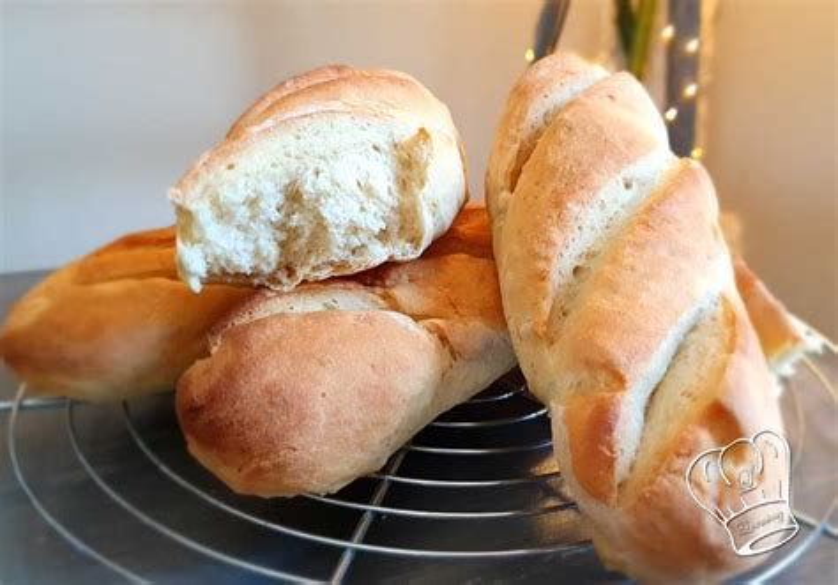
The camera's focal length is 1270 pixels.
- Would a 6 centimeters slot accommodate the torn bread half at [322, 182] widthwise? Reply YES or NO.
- NO
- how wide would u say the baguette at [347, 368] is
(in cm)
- approximately 6.6 centimeters
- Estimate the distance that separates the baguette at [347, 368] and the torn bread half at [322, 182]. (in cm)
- approximately 7.6 centimeters
